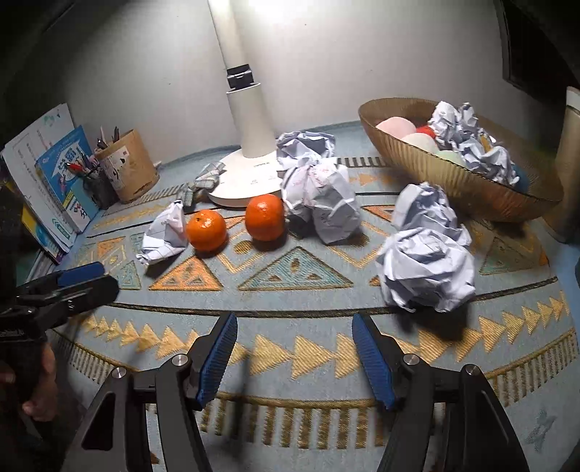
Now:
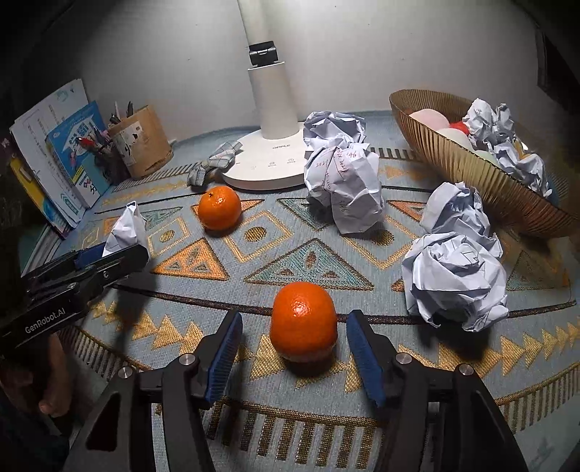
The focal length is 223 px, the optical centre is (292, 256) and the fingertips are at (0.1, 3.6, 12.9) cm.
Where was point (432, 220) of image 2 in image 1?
[400, 219]
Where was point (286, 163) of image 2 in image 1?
[267, 179]
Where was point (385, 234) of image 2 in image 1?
[361, 237]
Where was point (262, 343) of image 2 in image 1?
[257, 342]
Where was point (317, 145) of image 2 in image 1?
[287, 164]
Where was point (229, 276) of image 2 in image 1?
[223, 286]
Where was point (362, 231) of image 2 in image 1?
[344, 238]
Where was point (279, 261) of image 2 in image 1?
[267, 269]
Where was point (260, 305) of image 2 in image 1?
[253, 308]
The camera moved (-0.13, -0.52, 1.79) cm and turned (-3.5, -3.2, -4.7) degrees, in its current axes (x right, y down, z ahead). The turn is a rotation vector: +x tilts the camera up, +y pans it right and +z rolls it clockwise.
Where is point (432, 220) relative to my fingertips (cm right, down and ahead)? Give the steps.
Match in image 1: (400, 219)
Lens distortion: too large to triangulate
Estimated depth ≈ 11.8 cm
Right of the camera ≈ 8.7 cm
Down from the camera ≈ -2.2 cm
Offset = (right, down, depth) − fingertips = (8.7, -2.2, 11.8) − (0.1, 3.6, 12.9) = (8.6, -5.8, -1.1) cm
Between the fingers? no
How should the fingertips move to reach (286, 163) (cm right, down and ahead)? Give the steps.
Match in image 1: (267, 179)
Lens distortion: small
Corrected for the turn = (267, 179) rotated by (3.5, 3.2, 4.7) degrees = (286, 162)
Shift in y = 162 − 163 = -1 px, too small to triangulate
Estimated depth ≈ 21.1 cm
Right of the camera ≈ -0.6 cm
Down from the camera ≈ -9.4 cm
Offset = (right, down, depth) − fingertips = (-0.6, -9.4, 21.1) − (0.1, 3.6, 12.9) = (-0.7, -13.0, 8.2) cm
Between the fingers? no
